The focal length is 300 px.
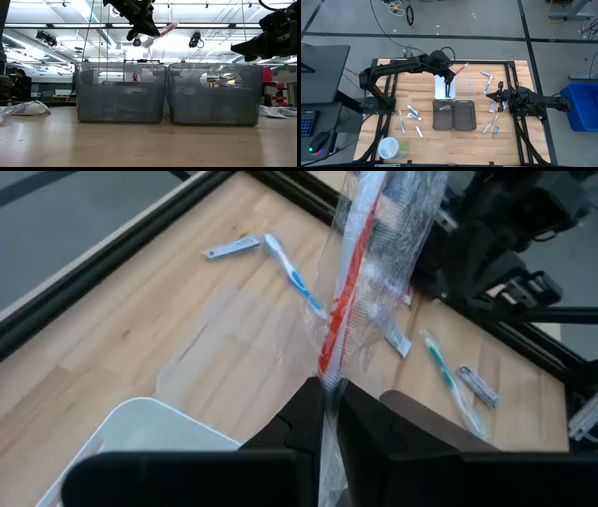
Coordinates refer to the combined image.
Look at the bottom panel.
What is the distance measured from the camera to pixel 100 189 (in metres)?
1.425

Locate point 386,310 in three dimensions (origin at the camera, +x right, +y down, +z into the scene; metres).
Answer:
(0.029, -0.011, 0.104)

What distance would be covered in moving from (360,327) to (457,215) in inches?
10.82

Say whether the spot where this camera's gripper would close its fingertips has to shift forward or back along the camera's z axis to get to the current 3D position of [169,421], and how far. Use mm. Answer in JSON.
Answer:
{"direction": "forward", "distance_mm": 153}

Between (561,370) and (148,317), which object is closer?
(148,317)

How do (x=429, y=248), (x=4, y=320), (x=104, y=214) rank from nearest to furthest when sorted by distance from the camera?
(x=4, y=320) → (x=429, y=248) → (x=104, y=214)

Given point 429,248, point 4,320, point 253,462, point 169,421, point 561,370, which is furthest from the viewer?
point 561,370

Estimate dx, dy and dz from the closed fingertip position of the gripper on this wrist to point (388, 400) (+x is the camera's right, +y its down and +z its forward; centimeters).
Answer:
(8.3, 4.2, 21.2)

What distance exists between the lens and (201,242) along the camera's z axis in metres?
0.425

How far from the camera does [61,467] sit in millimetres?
268

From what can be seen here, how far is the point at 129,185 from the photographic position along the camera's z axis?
1493 millimetres

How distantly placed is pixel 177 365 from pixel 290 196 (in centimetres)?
35.3

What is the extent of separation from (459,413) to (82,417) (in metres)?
0.478

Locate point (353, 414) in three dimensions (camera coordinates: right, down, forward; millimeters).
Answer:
(13, 18, 77)

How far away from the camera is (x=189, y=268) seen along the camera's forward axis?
0.400 meters

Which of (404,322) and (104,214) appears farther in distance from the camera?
(104,214)

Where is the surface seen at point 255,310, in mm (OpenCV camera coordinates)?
(-62, -43, 406)

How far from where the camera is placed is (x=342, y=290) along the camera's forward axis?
102 millimetres

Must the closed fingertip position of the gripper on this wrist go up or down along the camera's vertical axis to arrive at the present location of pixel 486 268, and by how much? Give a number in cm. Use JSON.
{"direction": "up", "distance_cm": 9.0}

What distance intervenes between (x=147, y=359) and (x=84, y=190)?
1540mm

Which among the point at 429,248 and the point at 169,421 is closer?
the point at 169,421

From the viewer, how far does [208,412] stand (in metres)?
0.330

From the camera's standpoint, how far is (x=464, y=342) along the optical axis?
1.717 ft

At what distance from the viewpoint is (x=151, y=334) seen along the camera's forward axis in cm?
34.6

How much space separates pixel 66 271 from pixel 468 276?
42.0 cm

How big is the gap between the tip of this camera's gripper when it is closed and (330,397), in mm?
13

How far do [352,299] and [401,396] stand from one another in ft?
0.829
